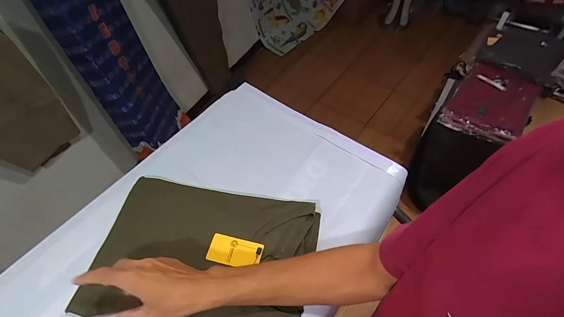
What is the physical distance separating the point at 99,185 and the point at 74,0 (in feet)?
2.967

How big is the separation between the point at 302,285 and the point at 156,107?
1447mm

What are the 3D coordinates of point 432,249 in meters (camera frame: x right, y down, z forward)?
(0.146, 0.089, 0.286)

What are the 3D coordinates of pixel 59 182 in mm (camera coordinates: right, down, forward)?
(-1095, 120, 1449)

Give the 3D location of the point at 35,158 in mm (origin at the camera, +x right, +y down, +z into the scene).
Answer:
(-1083, -1, 1290)

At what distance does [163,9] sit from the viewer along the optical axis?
162.8 cm

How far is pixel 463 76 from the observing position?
1355mm

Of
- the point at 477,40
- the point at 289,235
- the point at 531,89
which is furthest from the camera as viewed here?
the point at 477,40

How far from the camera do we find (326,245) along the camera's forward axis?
0.492 m

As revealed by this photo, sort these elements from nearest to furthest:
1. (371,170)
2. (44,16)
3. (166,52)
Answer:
(371,170)
(44,16)
(166,52)

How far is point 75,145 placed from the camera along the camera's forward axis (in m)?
1.458

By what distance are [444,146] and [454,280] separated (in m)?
1.221

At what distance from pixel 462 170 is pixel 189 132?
4.032ft

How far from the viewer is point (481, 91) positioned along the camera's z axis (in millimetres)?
1208

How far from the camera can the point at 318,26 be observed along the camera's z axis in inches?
101.60

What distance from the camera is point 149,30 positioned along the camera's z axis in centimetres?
168.3

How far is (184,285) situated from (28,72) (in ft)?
3.917

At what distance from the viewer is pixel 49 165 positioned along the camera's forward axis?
4.577ft

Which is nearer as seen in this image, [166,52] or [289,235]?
[289,235]

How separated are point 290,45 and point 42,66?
1694mm

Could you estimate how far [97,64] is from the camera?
1.210m

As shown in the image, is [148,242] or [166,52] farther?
[166,52]

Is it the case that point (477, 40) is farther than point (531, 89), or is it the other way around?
point (477, 40)
